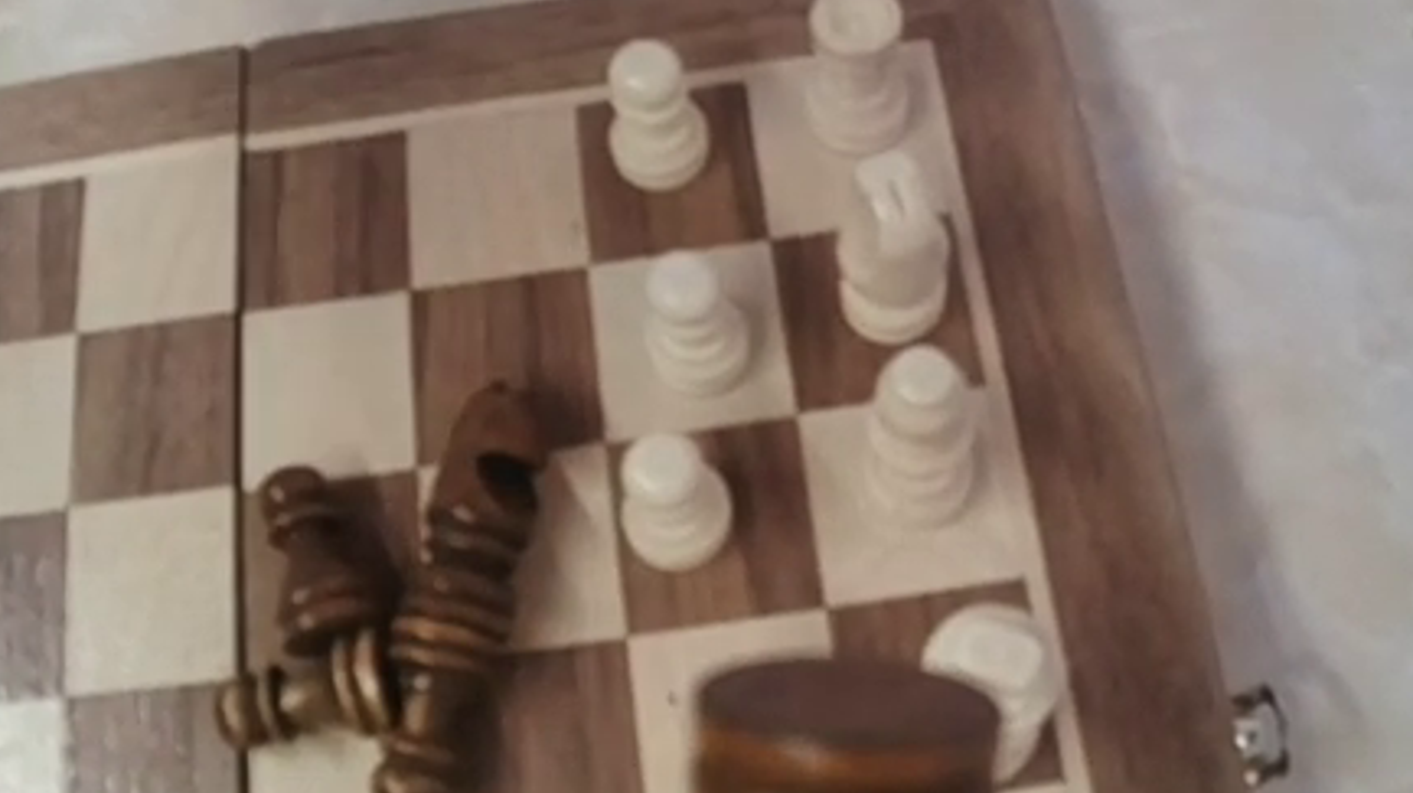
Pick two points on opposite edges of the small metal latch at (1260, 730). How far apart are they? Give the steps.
Real size ≈ 1.4 cm
Endpoints: (1257, 686), (1264, 781)
Size in the image = √((1264 - 1257)² + (781 - 686)²) = 95 px
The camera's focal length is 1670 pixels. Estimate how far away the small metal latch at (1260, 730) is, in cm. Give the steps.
Depth = focal length · real size / size in the image = 1670 · 1.4 / 95 = 24.6 cm
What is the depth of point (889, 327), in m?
0.256
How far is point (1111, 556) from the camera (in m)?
0.242
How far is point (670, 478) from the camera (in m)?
0.224
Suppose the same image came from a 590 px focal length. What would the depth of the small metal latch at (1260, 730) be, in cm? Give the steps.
Depth = focal length · real size / size in the image = 590 · 1.4 / 95 = 8.7 cm
